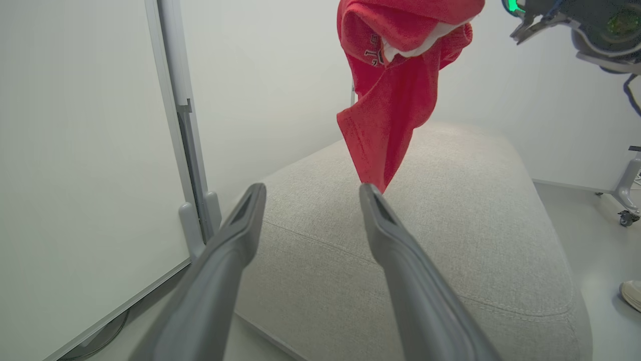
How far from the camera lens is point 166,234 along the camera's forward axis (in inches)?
24.22

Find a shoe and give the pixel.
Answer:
(632, 293)

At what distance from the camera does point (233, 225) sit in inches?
3.19

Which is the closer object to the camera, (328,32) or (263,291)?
(263,291)

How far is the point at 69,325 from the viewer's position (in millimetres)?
453

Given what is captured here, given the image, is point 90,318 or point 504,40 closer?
point 90,318

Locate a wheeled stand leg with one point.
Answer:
[626,200]

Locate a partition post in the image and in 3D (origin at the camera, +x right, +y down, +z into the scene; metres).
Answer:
(189, 151), at (-0.344, -0.057, 0.639)

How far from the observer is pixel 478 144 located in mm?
719

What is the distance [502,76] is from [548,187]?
0.568 m

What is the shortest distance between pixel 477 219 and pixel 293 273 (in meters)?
0.280

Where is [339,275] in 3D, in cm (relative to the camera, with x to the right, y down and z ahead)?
(2.6, 13.7, 32.6)

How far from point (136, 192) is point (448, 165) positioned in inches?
27.05

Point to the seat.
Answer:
(450,225)

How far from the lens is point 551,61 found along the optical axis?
90.7 centimetres

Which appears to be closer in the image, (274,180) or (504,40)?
(274,180)

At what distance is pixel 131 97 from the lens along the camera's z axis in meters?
0.494

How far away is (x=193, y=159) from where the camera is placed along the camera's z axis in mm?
653

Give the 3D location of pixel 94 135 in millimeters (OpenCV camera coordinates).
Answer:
(-429, -70, 449)

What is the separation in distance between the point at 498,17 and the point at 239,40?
100.1cm

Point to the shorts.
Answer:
(396, 90)

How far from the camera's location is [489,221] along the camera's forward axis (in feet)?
1.142
